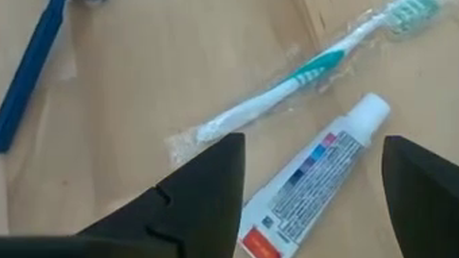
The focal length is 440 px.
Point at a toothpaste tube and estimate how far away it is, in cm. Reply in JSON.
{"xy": [312, 184], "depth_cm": 21.2}
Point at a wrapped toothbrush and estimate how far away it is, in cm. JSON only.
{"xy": [312, 73], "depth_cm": 24.7}
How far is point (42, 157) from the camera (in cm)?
23.8
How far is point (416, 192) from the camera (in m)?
0.09
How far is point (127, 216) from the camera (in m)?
0.07
